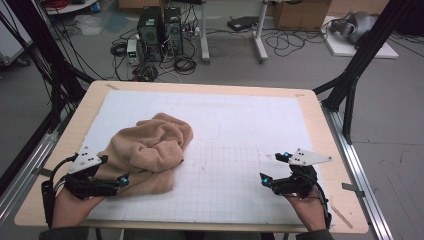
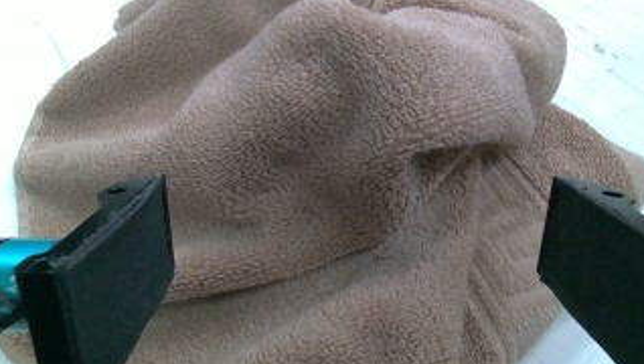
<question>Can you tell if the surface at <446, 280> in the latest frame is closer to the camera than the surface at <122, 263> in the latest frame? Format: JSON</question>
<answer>{"answer": false}</answer>
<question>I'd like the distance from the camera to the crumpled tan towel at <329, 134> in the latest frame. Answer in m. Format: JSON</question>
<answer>{"answer_m": 0.143}</answer>
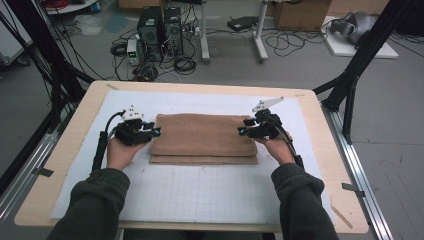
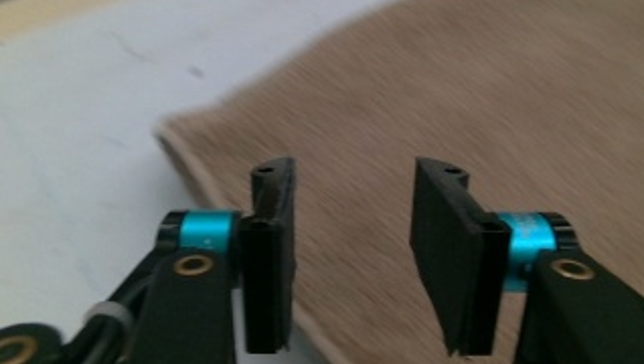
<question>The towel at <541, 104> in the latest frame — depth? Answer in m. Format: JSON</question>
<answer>{"answer_m": 0.221}</answer>
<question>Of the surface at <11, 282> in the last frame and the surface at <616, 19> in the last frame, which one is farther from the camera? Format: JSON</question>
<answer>{"answer": "surface at <616, 19> in the last frame"}</answer>
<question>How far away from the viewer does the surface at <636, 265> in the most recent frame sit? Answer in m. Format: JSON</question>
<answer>{"answer_m": 0.174}</answer>
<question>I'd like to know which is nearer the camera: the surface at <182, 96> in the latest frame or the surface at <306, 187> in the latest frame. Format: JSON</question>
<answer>{"answer": "surface at <306, 187> in the latest frame"}</answer>
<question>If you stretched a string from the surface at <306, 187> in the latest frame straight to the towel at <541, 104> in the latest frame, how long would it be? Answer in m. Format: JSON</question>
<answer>{"answer_m": 0.127}</answer>
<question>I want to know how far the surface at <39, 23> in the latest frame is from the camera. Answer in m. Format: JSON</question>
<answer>{"answer_m": 0.261}</answer>
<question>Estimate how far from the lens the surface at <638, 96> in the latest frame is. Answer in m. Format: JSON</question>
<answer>{"answer_m": 0.227}</answer>
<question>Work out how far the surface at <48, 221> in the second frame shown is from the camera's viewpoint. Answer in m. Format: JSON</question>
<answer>{"answer_m": 0.193}</answer>
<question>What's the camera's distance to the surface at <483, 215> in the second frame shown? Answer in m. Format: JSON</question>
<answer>{"answer_m": 0.174}</answer>
